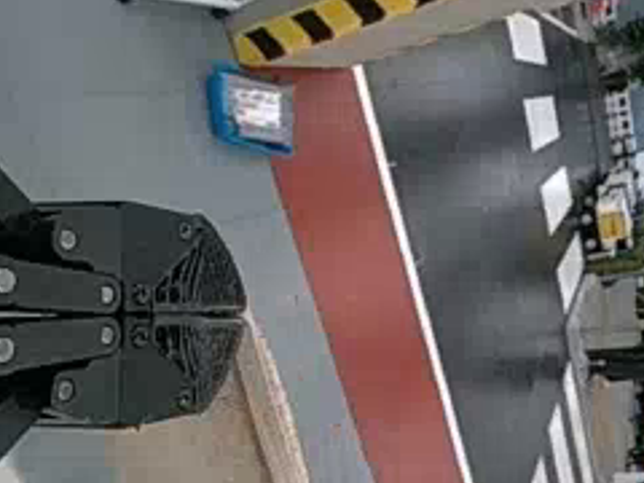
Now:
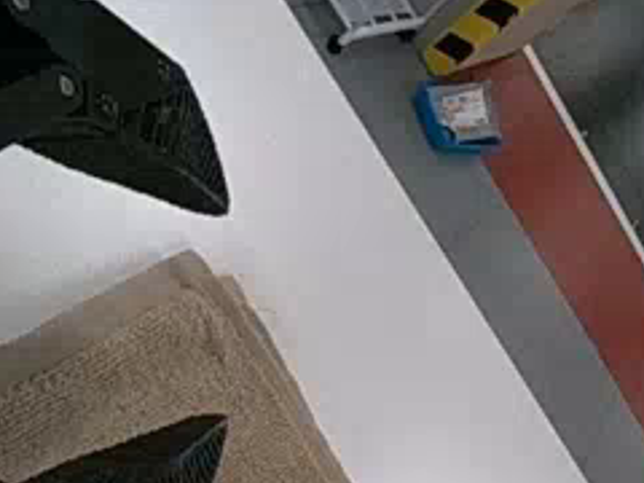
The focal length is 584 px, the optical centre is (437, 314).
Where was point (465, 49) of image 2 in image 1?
[276, 49]
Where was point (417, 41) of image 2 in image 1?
[228, 22]
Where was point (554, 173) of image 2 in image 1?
[346, 194]
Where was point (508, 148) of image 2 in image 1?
[300, 159]
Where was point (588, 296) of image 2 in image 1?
[346, 319]
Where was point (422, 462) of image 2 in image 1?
out of view
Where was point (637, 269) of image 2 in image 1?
[406, 304]
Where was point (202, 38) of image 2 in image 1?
out of view
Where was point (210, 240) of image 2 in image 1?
out of view
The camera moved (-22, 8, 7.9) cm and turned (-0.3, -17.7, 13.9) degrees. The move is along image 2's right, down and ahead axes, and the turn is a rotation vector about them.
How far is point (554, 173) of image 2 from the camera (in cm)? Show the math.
Same point in image 1: (346, 194)
Lens distortion: small
Without the rotation = (346, 194) rotated by (0.3, 17.7, -13.9) degrees = (500, 195)
Parallax in x = 500 - 554 = -54 px
Pixels from centre = 500 - 437 = 63 px
Depth = (focal length * move right - pixels from centre * move ahead) / parallax = (584 * (-22) - 63 * 7.9) / (-54) = (-12848 - 497.7) / (-54) = -13345.7 / (-54) = 247.1 cm
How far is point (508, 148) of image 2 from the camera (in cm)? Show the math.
Same point in image 1: (300, 159)
Lens distortion: small
Without the rotation = (300, 159) rotated by (0.3, 17.7, -13.9) degrees = (449, 176)
Parallax in x = 449 - 508 = -59 px
Pixels from centre = 449 - 437 = 12 px
Depth = (focal length * move right - pixels from centre * move ahead) / parallax = (584 * (-22) - 12 * 7.9) / (-59) = (-12848 - 94.8) / (-59) = -12942.8 / (-59) = 219.4 cm
